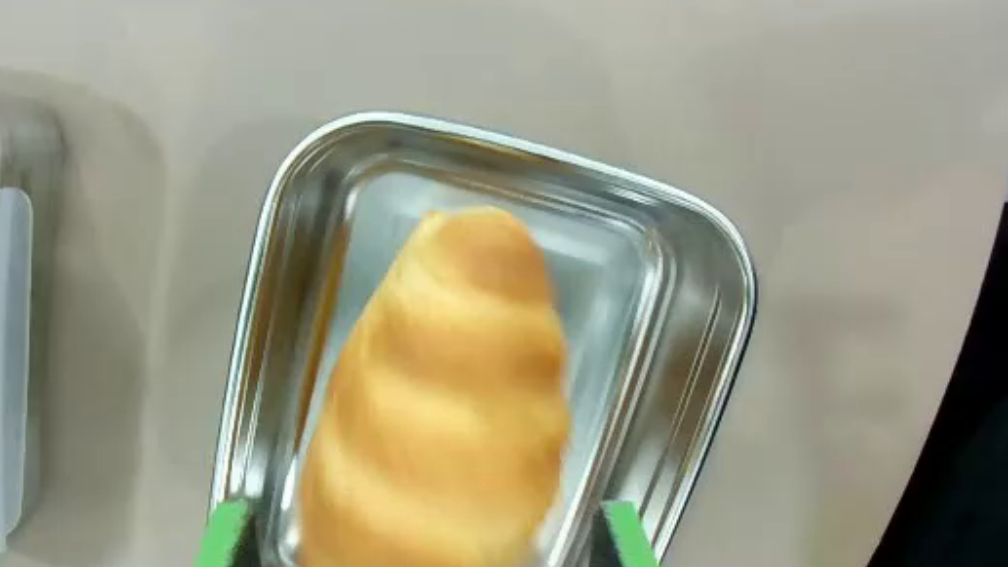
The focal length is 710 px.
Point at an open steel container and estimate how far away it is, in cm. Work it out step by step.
Position in the image: (683, 359)
Endpoints: (226, 375), (689, 498)
Apparent size = sqrt((689 - 226)^2 + (498 - 375)^2) = 479 px
Physical size ≈ 12.9 cm
Depth = focal length * physical size / apparent size = 710 * 12.9 / 479 = 19.1 cm
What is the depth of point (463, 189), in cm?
21.6
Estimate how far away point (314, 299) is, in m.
0.221
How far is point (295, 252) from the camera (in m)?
0.192
